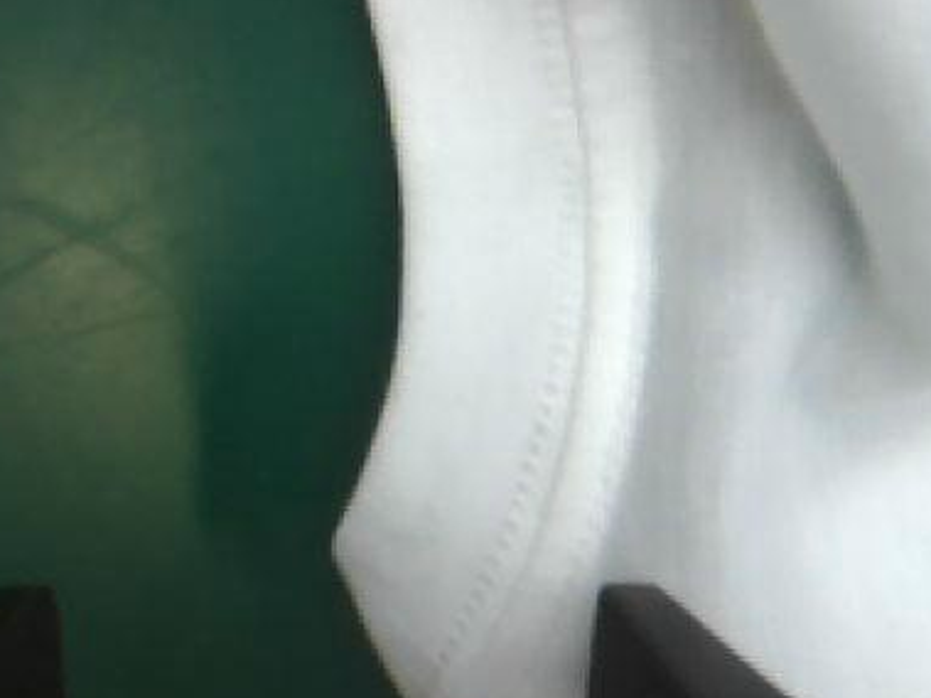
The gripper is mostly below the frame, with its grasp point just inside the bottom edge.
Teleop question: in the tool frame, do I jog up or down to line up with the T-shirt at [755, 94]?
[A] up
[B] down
A

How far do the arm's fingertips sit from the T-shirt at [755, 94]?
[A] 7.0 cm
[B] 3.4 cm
A

